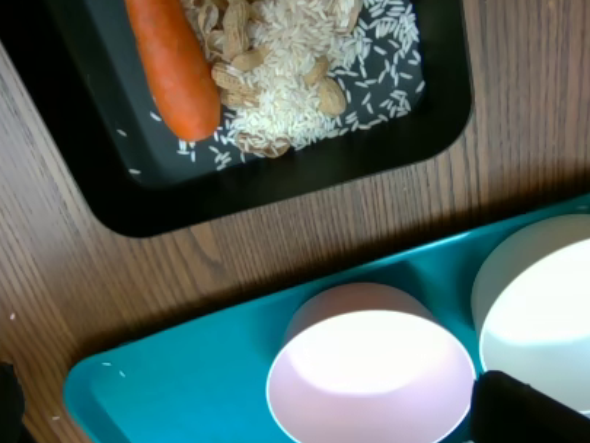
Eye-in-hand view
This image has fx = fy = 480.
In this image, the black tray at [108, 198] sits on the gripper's left.
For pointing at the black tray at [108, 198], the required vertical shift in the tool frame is down.
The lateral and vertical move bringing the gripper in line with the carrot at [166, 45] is 36 millimeters to the left and 49 millimeters up.
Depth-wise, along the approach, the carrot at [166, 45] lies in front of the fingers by 155 millimeters.
